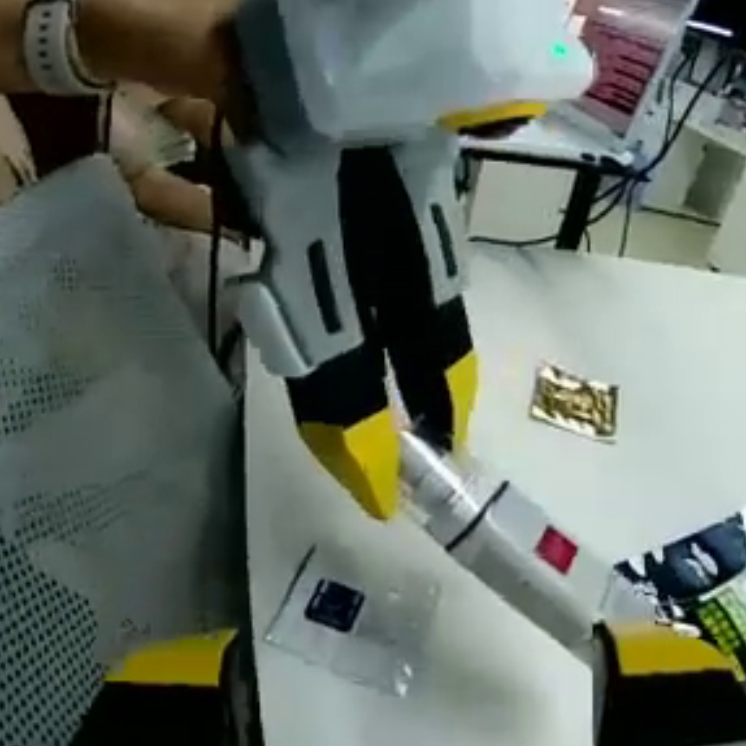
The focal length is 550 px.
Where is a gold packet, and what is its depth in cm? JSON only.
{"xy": [578, 404], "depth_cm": 38.0}
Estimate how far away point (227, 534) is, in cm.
26.3
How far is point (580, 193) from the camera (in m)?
0.697
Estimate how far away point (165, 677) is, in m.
0.084
